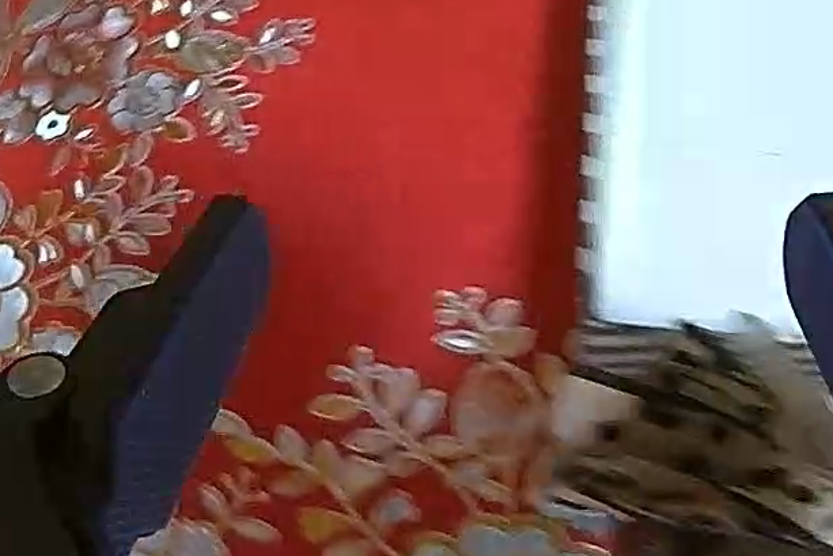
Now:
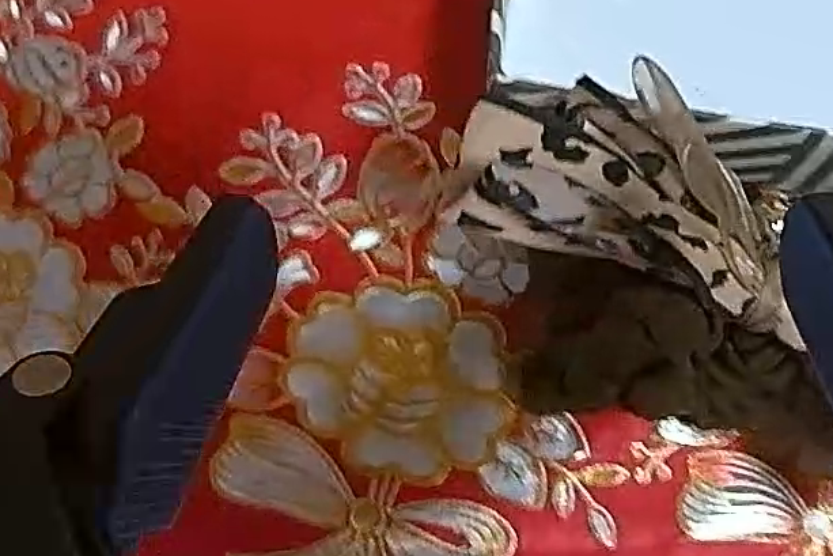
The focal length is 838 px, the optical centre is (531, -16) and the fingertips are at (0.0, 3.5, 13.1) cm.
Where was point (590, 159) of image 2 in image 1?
[693, 423]
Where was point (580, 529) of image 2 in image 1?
out of view
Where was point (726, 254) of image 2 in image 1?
out of view
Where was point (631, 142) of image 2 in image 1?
[733, 396]
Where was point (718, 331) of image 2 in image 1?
out of view
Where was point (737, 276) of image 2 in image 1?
out of view
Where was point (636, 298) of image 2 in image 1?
[747, 547]
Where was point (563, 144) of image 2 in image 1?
[665, 413]
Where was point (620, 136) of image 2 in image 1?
[722, 392]
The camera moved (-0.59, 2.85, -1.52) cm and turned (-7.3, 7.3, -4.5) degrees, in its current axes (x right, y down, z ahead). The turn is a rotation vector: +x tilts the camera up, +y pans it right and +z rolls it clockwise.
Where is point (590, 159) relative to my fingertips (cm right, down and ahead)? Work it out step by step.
Same point in image 1: (693, 423)
Lens distortion: too large to triangulate
Estimated depth: about 15.8 cm
Right of the camera = (x - centre x) * depth / focal length = (590 - 531) * 15.8 / 838 = 1.1 cm
Down from the camera = (y - centre y) * depth / focal length = (159 - (-16)) * 15.8 / 838 = 3.3 cm
Offset = (right, down, depth) - fingertips = (1.1, 3.3, 15.8) - (0.0, 3.5, 13.1) = (1.1, -0.2, 2.7) cm
Between the fingers? no
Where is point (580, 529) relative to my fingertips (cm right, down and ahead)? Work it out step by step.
Same point in image 1: out of view, so can't triangulate
Estimated depth: about 16.3 cm
Right of the camera: about 1.1 cm
Down from the camera: about 12.5 cm
Offset = (right, down, depth) - fingertips = (1.1, 12.5, 16.3) - (0.0, 3.5, 13.1) = (1.1, 9.0, 3.2) cm
Between the fingers? no
